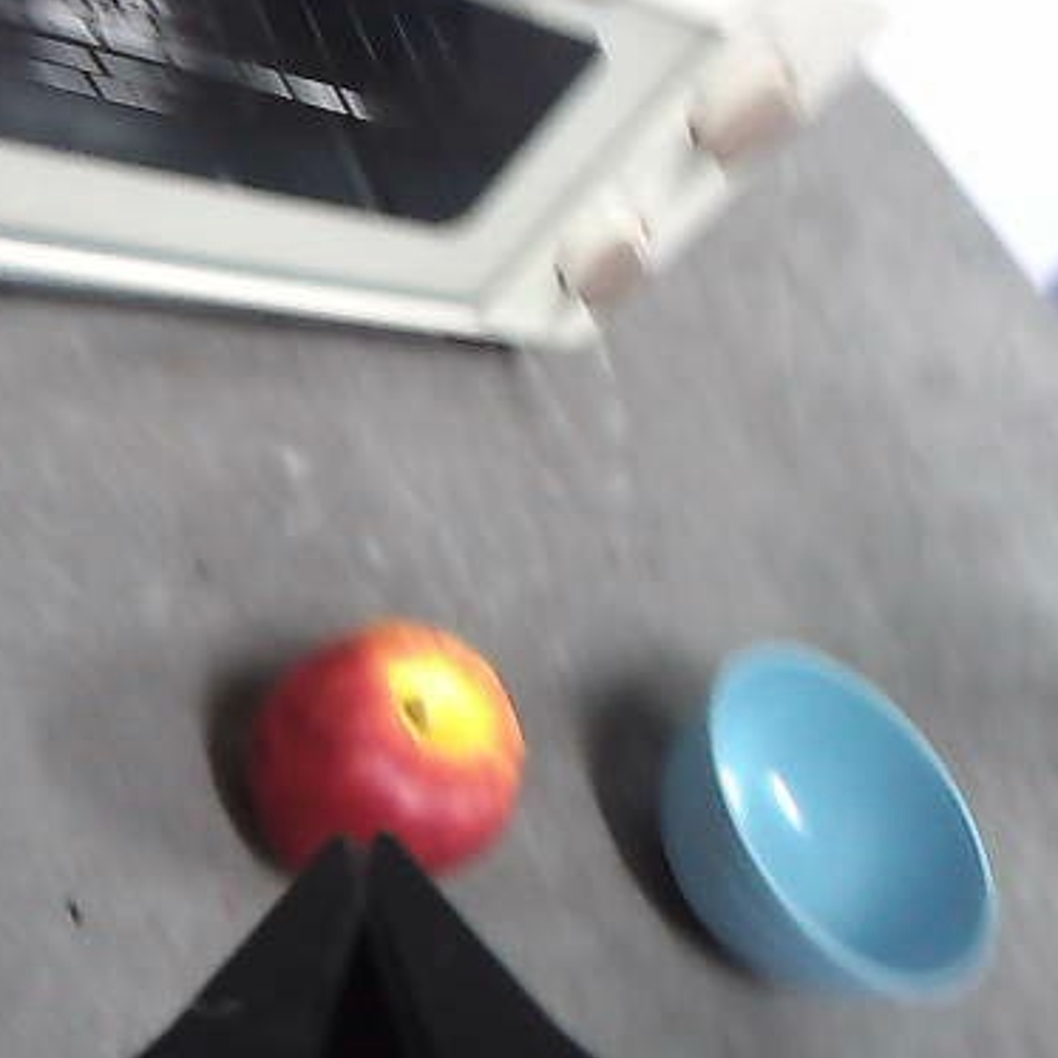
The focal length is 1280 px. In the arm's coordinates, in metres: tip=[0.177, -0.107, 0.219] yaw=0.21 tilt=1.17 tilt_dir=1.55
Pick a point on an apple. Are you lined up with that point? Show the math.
Apple: at (392, 738)
Where the gripper would land, going straight down: below the image
Offset right in the image ≈ 0.083 m
Offset up in the image ≈ 0.133 m
Image right, in the arm's axes = (cos(yaw), sin(yaw)) = (cos(0.21), sin(0.21)) = (0.978, 0.208)
Image up, in the arm's axes = (-sin(yaw), cos(yaw)) = (-0.208, 0.978)
Move = offset right · image right + offset up · image up = 0.083 · (0.978, 0.208) + 0.133 · (-0.208, 0.978) = (0.054, 0.147) m
New position = tip + move = (0.177, -0.107) + (0.054, 0.147) = (0.231, 0.040) m
Length of the move = √(0.054² + 0.147²) = 0.157 m
Lined up (within 0.02 m)? 0.157 ≥ 0.02, so no
